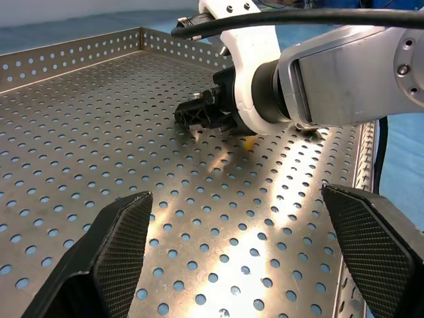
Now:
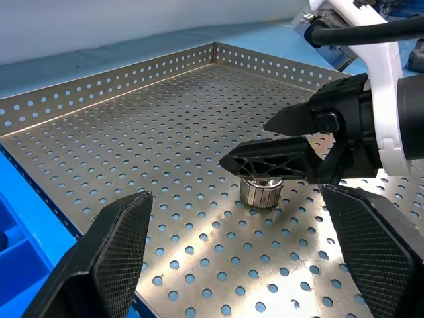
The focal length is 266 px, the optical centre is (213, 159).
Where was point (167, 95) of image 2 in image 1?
[85, 85]
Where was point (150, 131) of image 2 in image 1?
[62, 127]
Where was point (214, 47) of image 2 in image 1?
[141, 32]
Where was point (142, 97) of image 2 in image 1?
[54, 87]
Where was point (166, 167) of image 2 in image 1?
[80, 168]
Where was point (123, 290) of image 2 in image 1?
on the gripper
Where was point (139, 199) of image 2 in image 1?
on the gripper
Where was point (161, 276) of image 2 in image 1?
hidden
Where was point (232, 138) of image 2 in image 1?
[159, 131]
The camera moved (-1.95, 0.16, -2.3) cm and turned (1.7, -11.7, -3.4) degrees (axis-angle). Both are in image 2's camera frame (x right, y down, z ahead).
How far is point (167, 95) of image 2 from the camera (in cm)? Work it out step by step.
Same point in image 1: (85, 85)
Lens distortion: small
Corrected for the turn = (85, 85) rotated by (-1.7, 11.7, 3.4) degrees = (151, 93)
Shift in x = 151 - 167 = -16 px
Pixels from centre = 151 - 213 = -62 px
Depth = (focal length * move right - pixels from centre * move ahead) / shift = (266 * (-1.95) - (-62) * (-2.3)) / (-16) = (-518.7 - 142.6) / (-16) = -661.3 / (-16) = 41.3 cm
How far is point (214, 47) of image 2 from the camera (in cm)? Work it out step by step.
Same point in image 1: (141, 32)
Lens distortion: small
Corrected for the turn = (141, 32) rotated by (-1.7, 11.7, 3.4) degrees = (205, 43)
Shift in x = 205 - 214 = -9 px, too small to triangulate
Depth: about 52.5 cm
